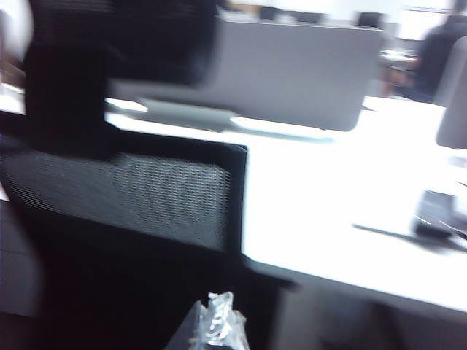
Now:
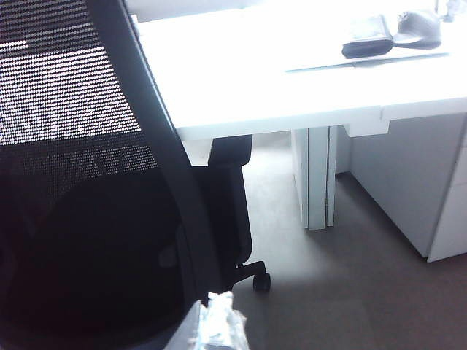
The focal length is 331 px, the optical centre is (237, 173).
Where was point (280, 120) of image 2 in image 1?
[339, 285]
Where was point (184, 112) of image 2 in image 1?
[256, 244]
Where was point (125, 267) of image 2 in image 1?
out of view
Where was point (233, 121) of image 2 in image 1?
[298, 272]
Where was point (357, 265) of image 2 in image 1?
out of view
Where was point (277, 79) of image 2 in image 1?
[343, 233]
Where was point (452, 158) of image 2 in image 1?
out of view
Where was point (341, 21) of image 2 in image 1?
[412, 176]
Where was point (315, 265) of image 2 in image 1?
out of view
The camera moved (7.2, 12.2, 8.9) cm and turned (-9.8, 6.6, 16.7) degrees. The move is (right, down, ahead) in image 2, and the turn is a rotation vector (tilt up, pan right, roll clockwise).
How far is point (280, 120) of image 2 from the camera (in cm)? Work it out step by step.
Same point in image 1: (339, 285)
Lens distortion: small
With the camera's turn undone = (339, 285) rotated by (9.8, -6.6, -16.7) degrees = (314, 197)
Shift in y = 197 - 120 = 77 px
Pixels from centre = 197 - 173 = 24 px
Depth = (focal length * move down - pixels from centre * move ahead) / shift = (331 * 12.2 - 24 * 8.9) / 77 = (4038.2 - 213.6) / 77 = 3824.6 / 77 = 49.7 cm
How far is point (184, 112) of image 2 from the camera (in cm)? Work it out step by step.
Same point in image 1: (256, 244)
Lens distortion: small
With the camera's turn undone = (256, 244) rotated by (9.8, -6.6, -16.7) degrees = (229, 184)
Shift in y = 184 - 112 = 72 px
Pixels from centre = 184 - 173 = 11 px
Depth = (focal length * move down - pixels from centre * move ahead) / shift = (331 * 12.2 - 11 * 8.9) / 72 = (4038.2 - 97.9) / 72 = 3940.3 / 72 = 54.7 cm
